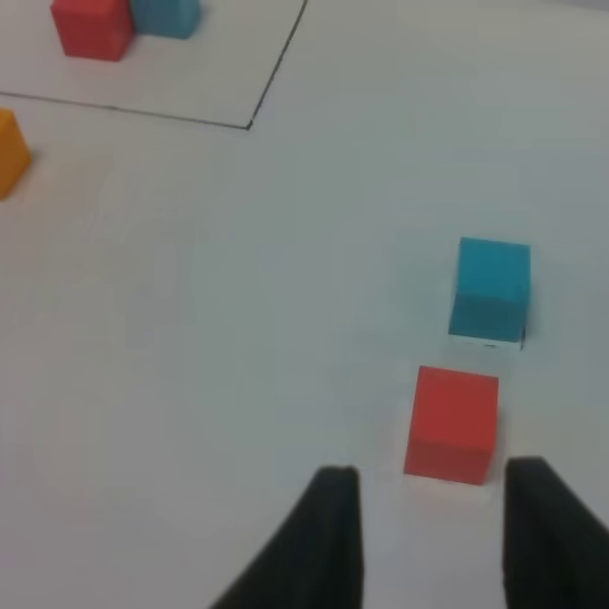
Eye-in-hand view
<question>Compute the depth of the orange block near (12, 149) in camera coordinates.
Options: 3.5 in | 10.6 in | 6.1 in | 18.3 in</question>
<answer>18.3 in</answer>
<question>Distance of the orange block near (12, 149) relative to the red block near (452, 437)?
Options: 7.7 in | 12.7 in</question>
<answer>12.7 in</answer>
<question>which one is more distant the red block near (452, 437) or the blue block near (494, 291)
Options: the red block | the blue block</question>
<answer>the blue block</answer>
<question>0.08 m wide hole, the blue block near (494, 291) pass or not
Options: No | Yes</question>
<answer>Yes</answer>
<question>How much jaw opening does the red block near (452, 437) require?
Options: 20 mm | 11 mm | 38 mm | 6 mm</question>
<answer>38 mm</answer>
